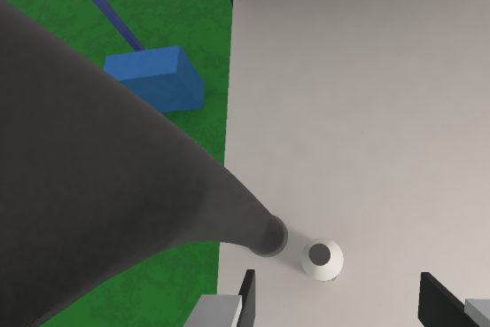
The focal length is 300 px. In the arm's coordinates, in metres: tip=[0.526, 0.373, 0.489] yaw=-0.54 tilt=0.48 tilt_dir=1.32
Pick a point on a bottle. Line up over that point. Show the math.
Bottle: at (322, 259)
Spot straight below the gripper: (337, 290)
Offset right in the picture: about -0.019 m
Offset up in the picture: about 0.041 m
Picture right, in the arm's axes = (cos(yaw), sin(yaw)) = (cos(-0.54), sin(-0.54)) = (0.858, -0.514)
Picture up, in the arm's axes = (-sin(yaw), cos(yaw)) = (0.514, 0.858)
Move = offset right * picture right + offset up * picture up = -0.019 * (0.858, -0.514) + 0.041 * (0.514, 0.858) = (0.005, 0.045) m
Target = tip + move = (0.526, 0.373) + (0.005, 0.045) = (0.531, 0.418) m
Length of the move = sqrt(0.005^2 + 0.045^2) = 0.045 m
Already lined up (within 0.02 m)? 0.045 >= 0.02, so no
